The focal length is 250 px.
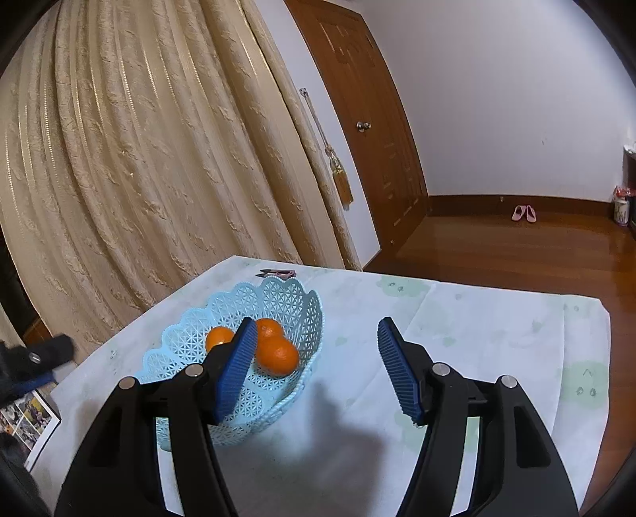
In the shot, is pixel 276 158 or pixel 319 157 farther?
pixel 319 157

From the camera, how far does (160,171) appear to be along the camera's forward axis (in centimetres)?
63.6

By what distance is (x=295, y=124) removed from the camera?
847 millimetres

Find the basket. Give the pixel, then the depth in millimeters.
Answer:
(187, 342), 258 millimeters

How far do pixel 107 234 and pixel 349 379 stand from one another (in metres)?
0.657

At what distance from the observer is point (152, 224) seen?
589mm

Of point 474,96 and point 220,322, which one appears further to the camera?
point 474,96

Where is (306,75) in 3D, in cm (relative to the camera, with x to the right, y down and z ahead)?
(-4.9, -100.7, 105.4)

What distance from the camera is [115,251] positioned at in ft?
1.592

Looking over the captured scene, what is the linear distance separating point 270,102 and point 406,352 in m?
0.953

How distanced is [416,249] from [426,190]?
2.483 feet

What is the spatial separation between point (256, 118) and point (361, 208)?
837 millimetres

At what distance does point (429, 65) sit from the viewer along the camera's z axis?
1.397 metres

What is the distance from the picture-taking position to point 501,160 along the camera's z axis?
4.824 ft

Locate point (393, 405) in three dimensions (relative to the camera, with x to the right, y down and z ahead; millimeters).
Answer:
(56, 104, 147)

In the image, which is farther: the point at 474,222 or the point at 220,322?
the point at 474,222

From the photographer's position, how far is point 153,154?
607mm

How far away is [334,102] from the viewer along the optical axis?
47.62 inches
